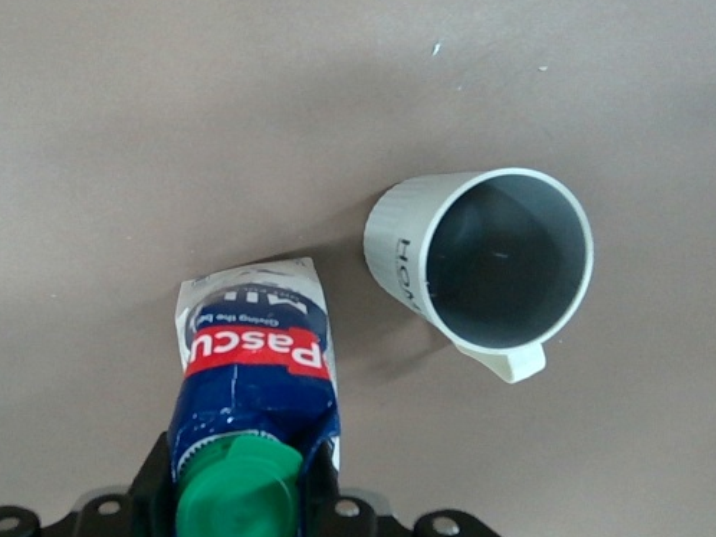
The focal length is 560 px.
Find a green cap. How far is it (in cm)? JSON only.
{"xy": [235, 506], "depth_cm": 12.6}
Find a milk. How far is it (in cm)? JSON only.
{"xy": [250, 341], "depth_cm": 16.4}
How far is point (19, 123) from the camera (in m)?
0.30
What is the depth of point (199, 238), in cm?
32.0
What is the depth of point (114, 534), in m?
0.11
